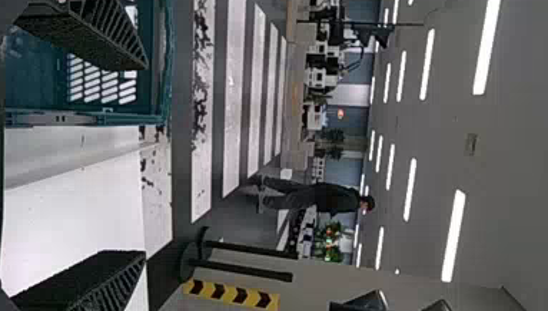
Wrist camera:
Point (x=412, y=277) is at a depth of 2.9 m.
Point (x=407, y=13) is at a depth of 8.3 m.
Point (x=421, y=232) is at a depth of 5.3 m.
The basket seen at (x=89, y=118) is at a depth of 0.3 m.
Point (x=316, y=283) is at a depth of 2.7 m.
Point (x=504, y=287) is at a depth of 2.8 m.
